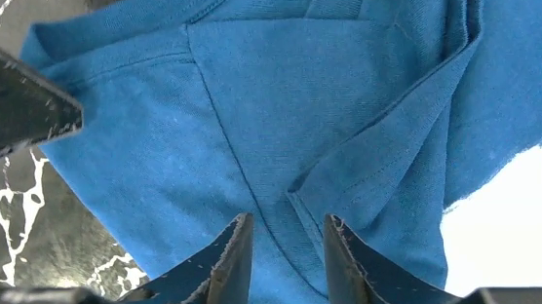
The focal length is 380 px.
<question>Determine whether the blue cloth at x=294, y=78 is within 40 millimetres of the end-effector fingertips.</question>
<answer>nope</answer>
